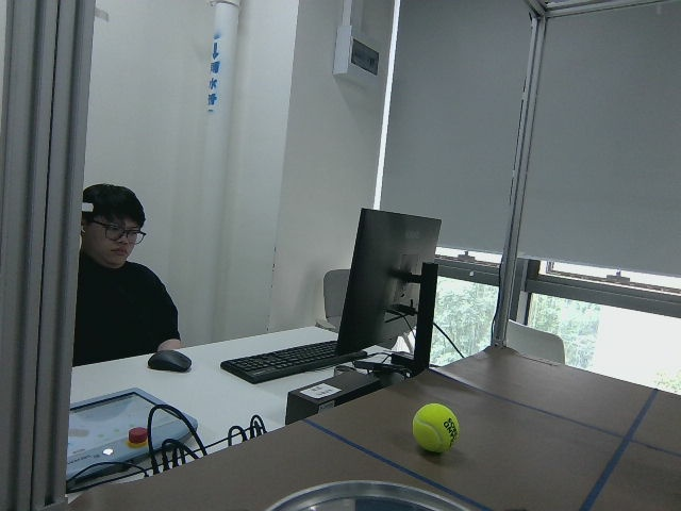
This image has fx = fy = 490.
Q1. Could you estimate how far the point at (205, 172) is from the camera? Measure in meters. Reply in plain English.
A1. The range from the camera to the point at (205, 172) is 2.55 m.

Q2. please estimate depth for the point at (426, 276)
Measure in meters. Reply in plain English.
A2. In camera coordinates, the point at (426, 276) has a depth of 1.21 m.

Q3. Camera-to-point at (221, 161) range? Measure in meters. Reply in plain English.
A3. The z-distance from the camera to the point at (221, 161) is 2.55 m.

Q4. depth of the point at (603, 155)
Measure in meters. Reply in plain English.
A4. The depth at the point at (603, 155) is 2.37 m.

